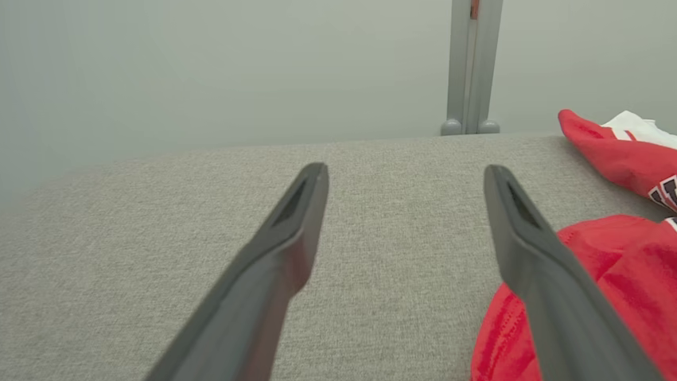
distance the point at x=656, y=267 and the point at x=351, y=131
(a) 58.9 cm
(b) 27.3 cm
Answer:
(a) 58.9 cm
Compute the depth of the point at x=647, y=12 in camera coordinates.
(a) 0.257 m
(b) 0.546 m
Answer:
(b) 0.546 m
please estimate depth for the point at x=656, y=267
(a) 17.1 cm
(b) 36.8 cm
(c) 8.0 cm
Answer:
(a) 17.1 cm
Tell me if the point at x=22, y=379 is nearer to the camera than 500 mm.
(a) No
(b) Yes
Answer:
(b) Yes
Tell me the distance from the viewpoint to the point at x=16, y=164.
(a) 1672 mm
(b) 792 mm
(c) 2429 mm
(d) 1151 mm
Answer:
(b) 792 mm
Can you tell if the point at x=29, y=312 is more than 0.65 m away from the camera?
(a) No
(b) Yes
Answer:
(a) No
